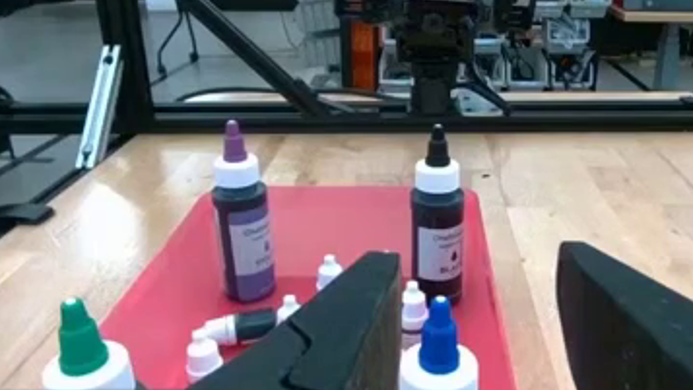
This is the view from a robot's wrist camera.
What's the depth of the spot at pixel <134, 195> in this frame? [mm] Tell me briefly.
I'd say 615 millimeters.
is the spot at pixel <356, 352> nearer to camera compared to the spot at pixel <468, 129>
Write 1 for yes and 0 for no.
1
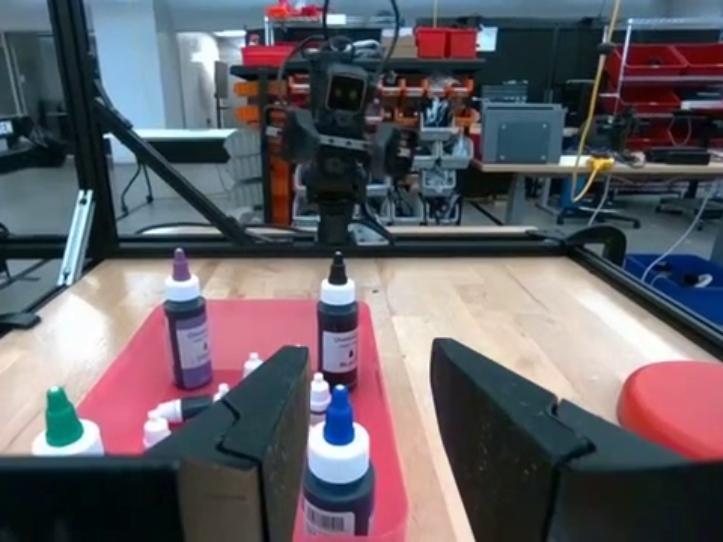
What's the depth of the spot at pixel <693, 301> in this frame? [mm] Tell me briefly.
I'd say 2139 millimeters.
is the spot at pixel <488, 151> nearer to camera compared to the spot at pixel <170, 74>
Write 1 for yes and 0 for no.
1
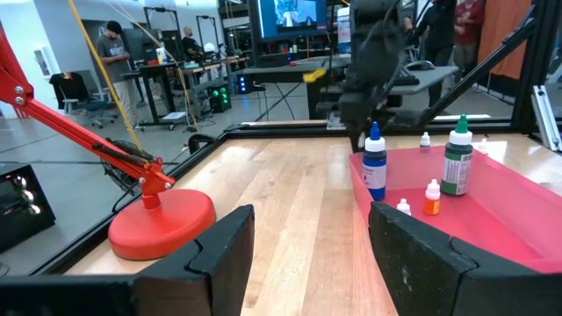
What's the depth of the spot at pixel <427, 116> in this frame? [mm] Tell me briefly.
I'd say 730 millimeters.
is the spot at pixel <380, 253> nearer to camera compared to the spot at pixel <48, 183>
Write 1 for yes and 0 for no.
1
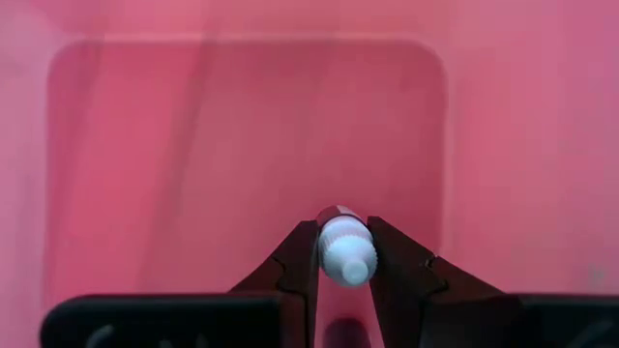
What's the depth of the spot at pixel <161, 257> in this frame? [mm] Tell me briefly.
I'd say 129 millimeters.
